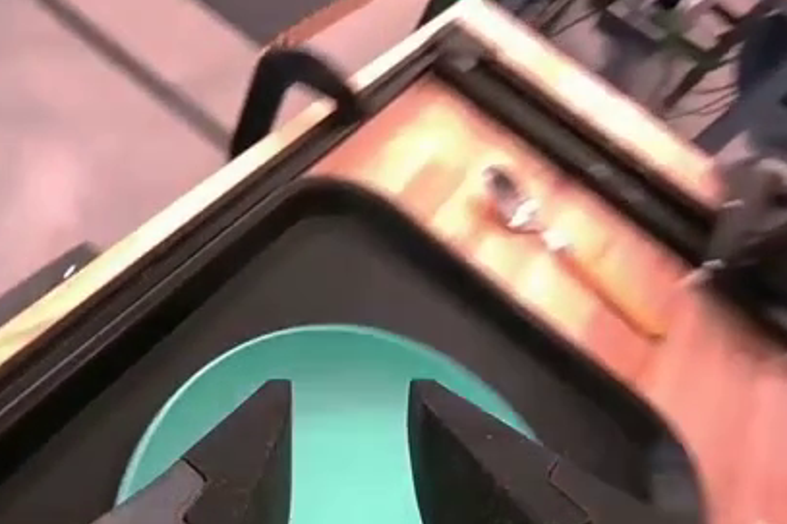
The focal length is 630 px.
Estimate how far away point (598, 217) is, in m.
0.569
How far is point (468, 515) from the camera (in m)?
0.079
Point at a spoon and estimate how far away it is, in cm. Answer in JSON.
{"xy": [517, 207], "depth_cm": 53.2}
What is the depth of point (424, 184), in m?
0.523
